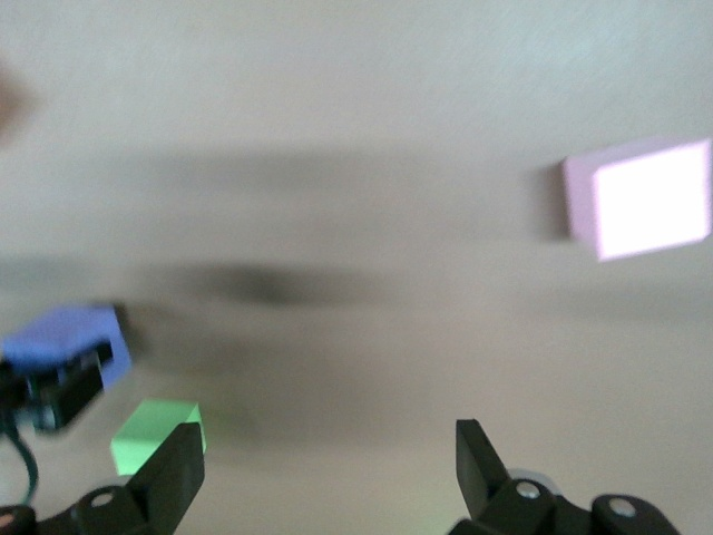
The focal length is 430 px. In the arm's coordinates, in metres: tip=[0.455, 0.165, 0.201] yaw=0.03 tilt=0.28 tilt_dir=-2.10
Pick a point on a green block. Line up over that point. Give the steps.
Green block: at (152, 422)
Where the gripper would land: (381, 254)
Offset right in the picture: about -0.212 m
Offset up in the picture: about -0.160 m
Picture right, in the arm's axes = (cos(yaw), sin(yaw)) = (cos(0.03), sin(0.03)) = (1.000, 0.030)
Picture up, in the arm's axes = (-sin(yaw), cos(yaw)) = (-0.030, 1.000)
Move = offset right * picture right + offset up * picture up = -0.212 * (1.000, 0.030) + (-0.160) * (-0.030, 1.000) = (-0.207, -0.166) m
Goal = tip + move = (0.455, 0.165) + (-0.207, -0.166) = (0.248, -0.001) m
Distance to move = sqrt((-0.207)^2 + (-0.166)^2) = 0.265 m
Lined up before the move (within 0.02 m)? 0.265 >= 0.02, so no
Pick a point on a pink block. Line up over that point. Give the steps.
Pink block: at (637, 195)
Where the gripper would land: (381, 254)
Offset right in the picture: about 0.163 m
Offset up in the picture: about 0.062 m
Picture right, in the arm's axes = (cos(yaw), sin(yaw)) = (cos(0.03), sin(0.03)) = (1.000, 0.030)
Picture up, in the arm's axes = (-sin(yaw), cos(yaw)) = (-0.030, 1.000)
Move = offset right * picture right + offset up * picture up = 0.163 * (1.000, 0.030) + 0.062 * (-0.030, 1.000) = (0.161, 0.067) m
Goal = tip + move = (0.455, 0.165) + (0.161, 0.067) = (0.616, 0.232) m
Distance to move = sqrt(0.161^2 + 0.067^2) = 0.174 m
Lined up before the move (within 0.02 m)? 0.174 >= 0.02, so no
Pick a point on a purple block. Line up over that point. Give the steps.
Purple block: at (65, 331)
Where the gripper would land: (381, 254)
Offset right in the picture: about -0.253 m
Offset up in the picture: about -0.052 m
Picture right, in the arm's axes = (cos(yaw), sin(yaw)) = (cos(0.03), sin(0.03)) = (1.000, 0.030)
Picture up, in the arm's axes = (-sin(yaw), cos(yaw)) = (-0.030, 1.000)
Move = offset right * picture right + offset up * picture up = -0.253 * (1.000, 0.030) + (-0.052) * (-0.030, 1.000) = (-0.251, -0.060) m
Goal = tip + move = (0.455, 0.165) + (-0.251, -0.060) = (0.204, 0.105) m
Distance to move = sqrt((-0.251)^2 + (-0.060)^2) = 0.258 m
Lined up before the move (within 0.02 m)? 0.258 >= 0.02, so no
